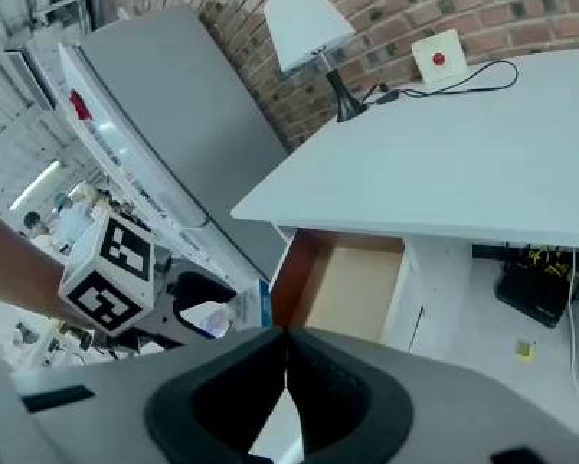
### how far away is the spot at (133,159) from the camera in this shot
Roughly 700 millimetres

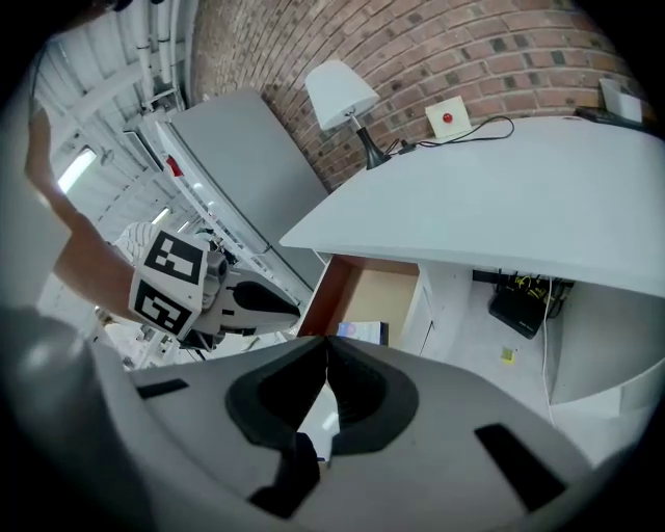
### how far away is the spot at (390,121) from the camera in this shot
Roughly 479 millimetres

